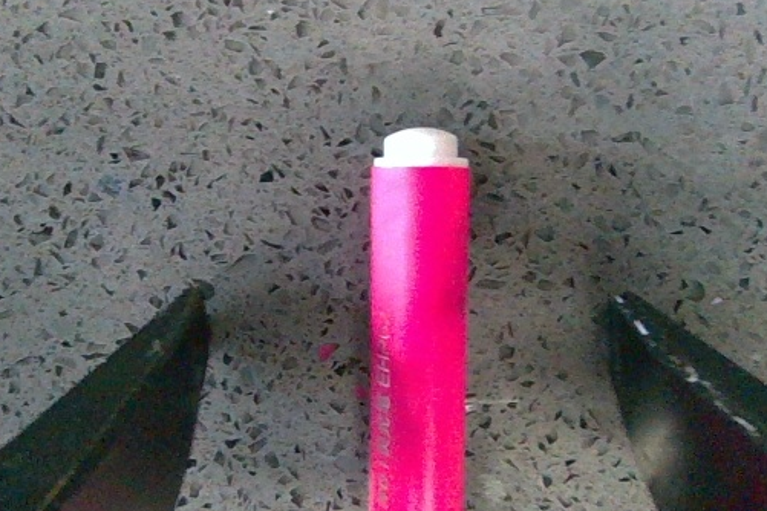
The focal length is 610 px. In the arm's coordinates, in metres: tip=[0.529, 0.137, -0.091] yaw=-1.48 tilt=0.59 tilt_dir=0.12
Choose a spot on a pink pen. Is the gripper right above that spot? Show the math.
Pink pen: at (418, 190)
Where the gripper would land: (394, 310)
Error right in the picture: about 0.003 m
Error up in the picture: about 0.020 m
Picture right, in the arm's axes = (cos(yaw), sin(yaw)) = (cos(-1.48), sin(-1.48)) = (0.091, -0.996)
Picture up, in the arm's axes = (-sin(yaw), cos(yaw)) = (0.996, 0.091)
Move = error right * picture right + error up * picture up = 0.003 * (0.091, -0.996) + 0.020 * (0.996, 0.091) = (0.020, -0.001) m
Target = tip + move = (0.529, 0.137) + (0.020, -0.001) = (0.549, 0.136) m
Length of the move = sqrt(0.020^2 + (-0.001)^2) = 0.02002 m
Lined up (within 0.02 m)? 0.02002 >= 0.02, so no
